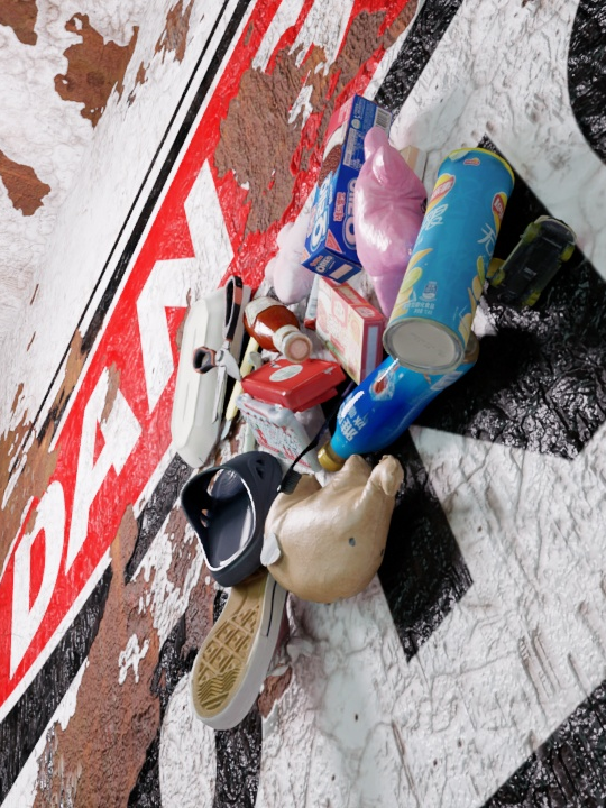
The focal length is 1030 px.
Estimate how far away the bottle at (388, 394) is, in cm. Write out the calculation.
Opposite edges: (329, 471), (473, 334)
Real span across the view ≈ 19.1 cm
Span in the image = sqrt((473 - 329)^2 + (471 - 334)^2) = 199 px
Depth = focal length * real span / span in the image = 1030 * 19.1 / 199 = 98.9 cm
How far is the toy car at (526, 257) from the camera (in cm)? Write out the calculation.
Opposite edges: (560, 220), (497, 302)
Real span across the view ≈ 8.7 cm
Span in the image = sqrt((560 - 497)^2 + (302 - 220)^2) = 103 px
Depth = focal length * real span / span in the image = 1030 * 8.7 / 103 = 87.0 cm
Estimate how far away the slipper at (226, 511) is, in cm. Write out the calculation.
Opposite edges: (238, 454), (238, 585)
Real span across the view ≈ 14.8 cm
Span in the image = 585 - 454 = 131 px
Depth = focal length * real span / span in the image = 1030 * 14.8 / 131 = 116.4 cm
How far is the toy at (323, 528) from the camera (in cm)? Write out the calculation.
Opposite edges: (349, 457), (349, 597)
Real span across the view ≈ 13.4 cm
Span in the image = 597 - 457 = 140 px
Depth = focal length * real span / span in the image = 1030 * 13.4 / 140 = 98.6 cm
